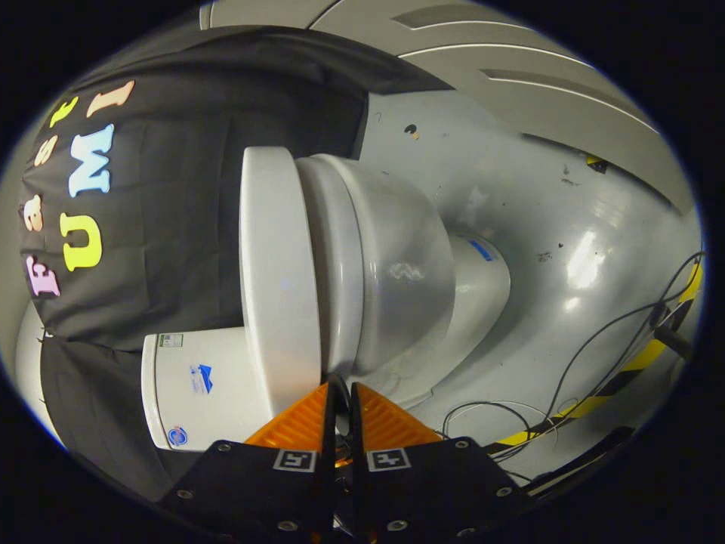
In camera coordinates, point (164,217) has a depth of 74.8 cm.
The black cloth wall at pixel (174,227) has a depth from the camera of 78.8 cm.
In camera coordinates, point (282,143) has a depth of 82.7 cm.
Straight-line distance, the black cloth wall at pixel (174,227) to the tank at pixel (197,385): 77.7 cm.
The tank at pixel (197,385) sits 36.0 cm from the camera.
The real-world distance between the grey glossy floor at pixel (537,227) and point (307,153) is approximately 89.5 cm.
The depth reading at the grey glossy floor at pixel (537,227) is 31.7 cm.
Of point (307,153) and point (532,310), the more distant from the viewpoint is point (307,153).
